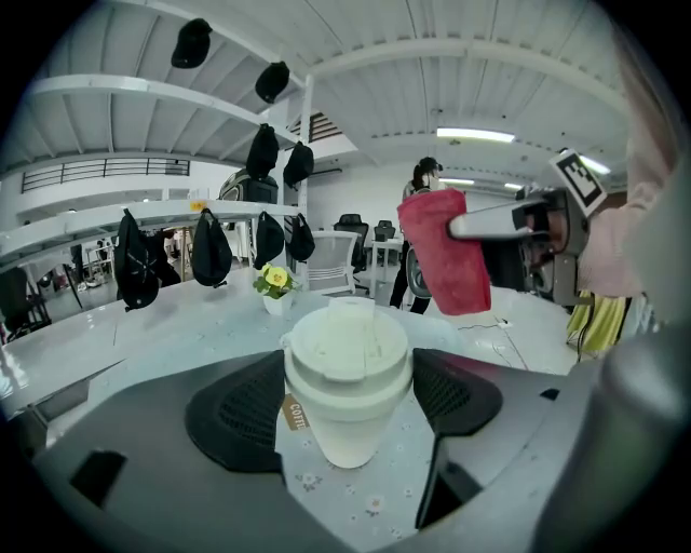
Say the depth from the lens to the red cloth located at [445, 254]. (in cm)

Approximately 15.5 centimeters.

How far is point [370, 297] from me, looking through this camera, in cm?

Approximately 217.6 centimeters.

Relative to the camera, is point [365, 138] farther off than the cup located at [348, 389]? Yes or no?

Yes.

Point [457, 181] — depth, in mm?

Approximately 3915 millimeters.

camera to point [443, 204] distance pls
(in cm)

Approximately 14.8 centimeters.

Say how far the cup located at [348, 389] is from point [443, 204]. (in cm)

Approximately 17.8 centimeters.

